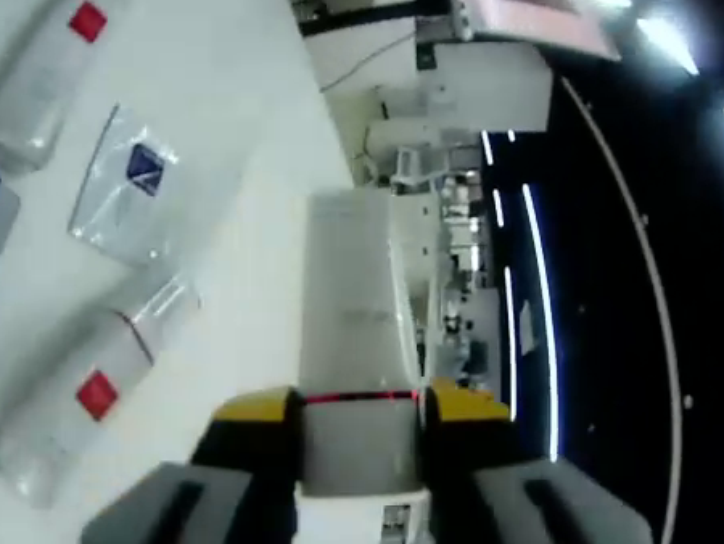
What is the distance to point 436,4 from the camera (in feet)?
1.449

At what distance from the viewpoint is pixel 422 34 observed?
368.8 cm

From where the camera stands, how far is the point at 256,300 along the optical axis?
0.800 ft

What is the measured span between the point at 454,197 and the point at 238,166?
5239 millimetres

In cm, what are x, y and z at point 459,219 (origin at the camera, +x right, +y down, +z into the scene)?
(154.6, -81.6, 516.7)

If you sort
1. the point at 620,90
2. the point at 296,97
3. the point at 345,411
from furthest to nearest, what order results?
the point at 620,90 → the point at 296,97 → the point at 345,411

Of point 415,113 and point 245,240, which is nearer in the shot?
point 245,240

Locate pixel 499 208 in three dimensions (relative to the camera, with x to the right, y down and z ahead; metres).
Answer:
(2.174, -0.975, 4.959)

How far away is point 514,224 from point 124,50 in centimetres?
548.1

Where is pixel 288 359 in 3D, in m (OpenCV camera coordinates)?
(-0.065, 0.079, 0.290)

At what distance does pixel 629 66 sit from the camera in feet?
6.599

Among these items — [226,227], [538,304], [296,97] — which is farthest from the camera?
[538,304]

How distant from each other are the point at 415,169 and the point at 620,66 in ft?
8.313

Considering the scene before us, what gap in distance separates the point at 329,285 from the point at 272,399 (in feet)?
0.189

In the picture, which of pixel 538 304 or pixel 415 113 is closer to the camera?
pixel 415 113

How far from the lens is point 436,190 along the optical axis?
131.45 inches

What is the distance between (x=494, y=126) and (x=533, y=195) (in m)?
1.378

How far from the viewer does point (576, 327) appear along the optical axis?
141.07 inches

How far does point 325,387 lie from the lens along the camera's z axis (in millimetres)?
107

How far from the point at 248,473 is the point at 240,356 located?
0.167 metres

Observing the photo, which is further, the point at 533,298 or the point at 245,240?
the point at 533,298

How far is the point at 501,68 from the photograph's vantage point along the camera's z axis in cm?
359.4

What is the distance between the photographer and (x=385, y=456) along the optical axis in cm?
8.9
